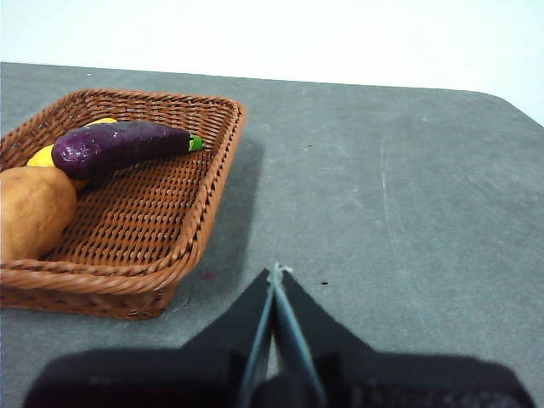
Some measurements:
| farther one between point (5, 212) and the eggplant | the eggplant |
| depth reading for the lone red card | not in frame |
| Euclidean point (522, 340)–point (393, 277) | 8.9 centimetres |
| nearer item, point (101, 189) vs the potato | the potato |
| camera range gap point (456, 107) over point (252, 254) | 31.7 centimetres |
